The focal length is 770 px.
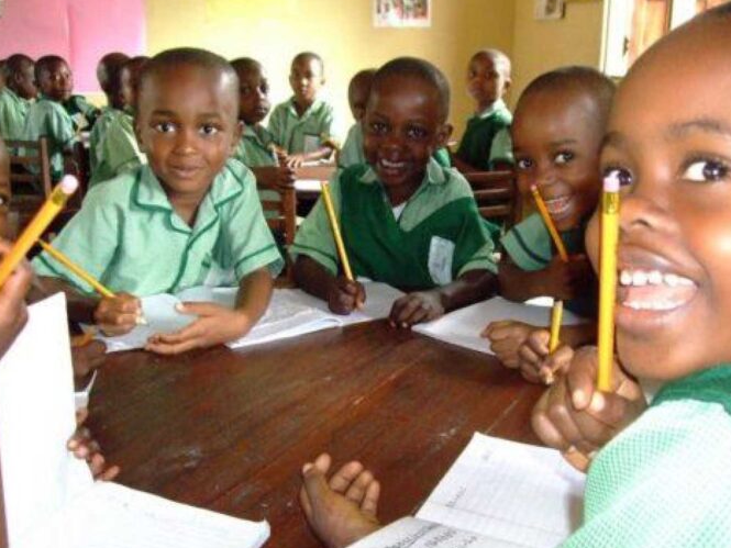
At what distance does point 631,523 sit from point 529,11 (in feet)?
16.9

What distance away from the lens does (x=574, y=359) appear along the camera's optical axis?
71 centimetres

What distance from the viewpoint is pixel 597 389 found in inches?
23.9

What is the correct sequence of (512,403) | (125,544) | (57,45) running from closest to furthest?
(125,544) < (512,403) < (57,45)

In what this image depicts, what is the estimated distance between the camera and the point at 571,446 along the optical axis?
2.38 feet

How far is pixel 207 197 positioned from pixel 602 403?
3.34 ft

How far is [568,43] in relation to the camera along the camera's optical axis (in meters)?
4.42

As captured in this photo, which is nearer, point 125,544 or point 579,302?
point 125,544

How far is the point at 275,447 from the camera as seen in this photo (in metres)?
0.79

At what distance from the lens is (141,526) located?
25.4 inches

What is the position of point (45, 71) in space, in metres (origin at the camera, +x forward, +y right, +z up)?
(4.99, -2.09, 1.32)

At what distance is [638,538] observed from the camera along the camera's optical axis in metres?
0.42

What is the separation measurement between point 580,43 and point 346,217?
120 inches

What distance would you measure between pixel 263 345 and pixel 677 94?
2.45 ft

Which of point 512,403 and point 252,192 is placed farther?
point 252,192

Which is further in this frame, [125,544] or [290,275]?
[290,275]

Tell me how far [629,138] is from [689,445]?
0.22 metres

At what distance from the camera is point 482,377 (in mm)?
1019

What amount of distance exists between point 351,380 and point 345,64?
16.4 ft

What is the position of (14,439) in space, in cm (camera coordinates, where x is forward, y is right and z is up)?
(66, -30, -14)

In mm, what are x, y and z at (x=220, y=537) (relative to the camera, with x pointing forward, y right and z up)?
(625, -118, -214)

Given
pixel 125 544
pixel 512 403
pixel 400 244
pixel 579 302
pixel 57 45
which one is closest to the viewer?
pixel 125 544

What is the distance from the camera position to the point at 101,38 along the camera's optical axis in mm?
5324
